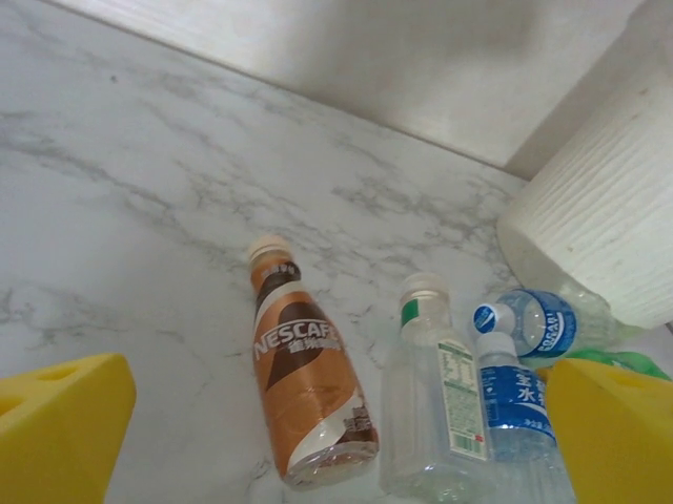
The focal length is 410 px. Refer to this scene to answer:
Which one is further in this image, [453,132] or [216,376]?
[453,132]

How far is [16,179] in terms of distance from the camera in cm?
27.3

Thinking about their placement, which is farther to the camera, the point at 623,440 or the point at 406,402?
the point at 406,402

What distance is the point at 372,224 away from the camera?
0.43m

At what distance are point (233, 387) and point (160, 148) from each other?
0.22 meters

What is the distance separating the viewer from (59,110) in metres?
0.33

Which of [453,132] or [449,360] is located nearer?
[449,360]

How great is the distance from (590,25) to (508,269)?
32.9 cm

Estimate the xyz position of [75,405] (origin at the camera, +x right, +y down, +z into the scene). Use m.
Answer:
(-0.049, 0.029, 0.077)

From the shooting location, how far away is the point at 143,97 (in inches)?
15.04

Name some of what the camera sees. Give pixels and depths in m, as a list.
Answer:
- white-capped bottle [431, 404]: 0.248 m
- blue-labelled bottle [513, 404]: 0.278 m

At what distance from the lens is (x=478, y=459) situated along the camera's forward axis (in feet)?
0.77

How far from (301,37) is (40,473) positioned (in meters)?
0.49

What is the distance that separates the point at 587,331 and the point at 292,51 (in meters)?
0.44

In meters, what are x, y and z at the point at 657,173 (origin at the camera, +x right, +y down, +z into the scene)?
(0.294, -0.070, 0.371)

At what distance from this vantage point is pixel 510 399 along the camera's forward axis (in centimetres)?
28.0

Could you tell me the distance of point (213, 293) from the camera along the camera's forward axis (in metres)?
0.29

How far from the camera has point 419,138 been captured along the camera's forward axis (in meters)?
0.62
